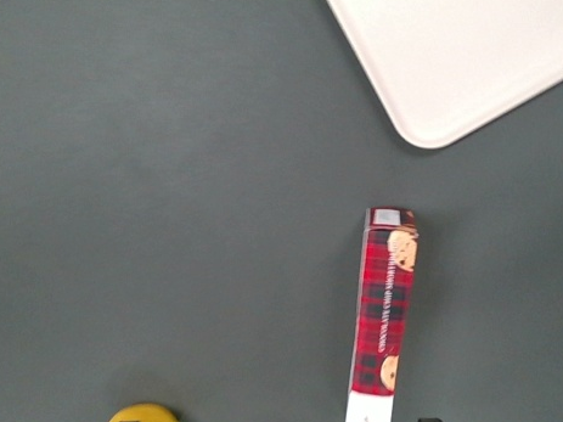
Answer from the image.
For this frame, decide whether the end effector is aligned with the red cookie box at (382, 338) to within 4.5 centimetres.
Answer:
no
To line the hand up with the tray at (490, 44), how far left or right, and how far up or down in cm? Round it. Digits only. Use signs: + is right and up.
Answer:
16, 20
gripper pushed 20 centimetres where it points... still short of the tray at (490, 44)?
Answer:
yes
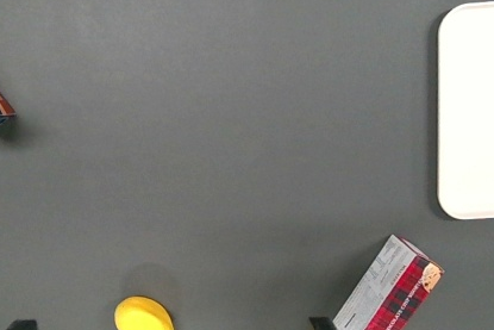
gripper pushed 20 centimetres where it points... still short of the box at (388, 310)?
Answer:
yes
